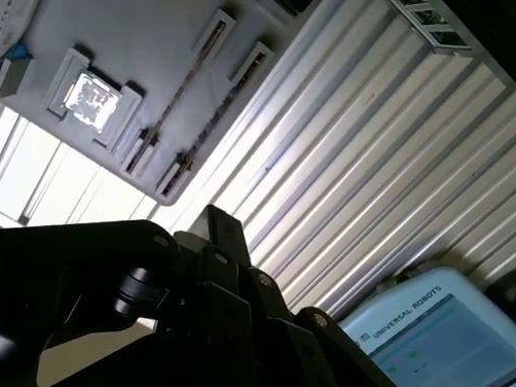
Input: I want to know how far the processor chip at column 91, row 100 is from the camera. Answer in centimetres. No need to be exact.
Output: 32 centimetres
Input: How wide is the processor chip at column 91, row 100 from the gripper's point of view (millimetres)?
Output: 36 millimetres
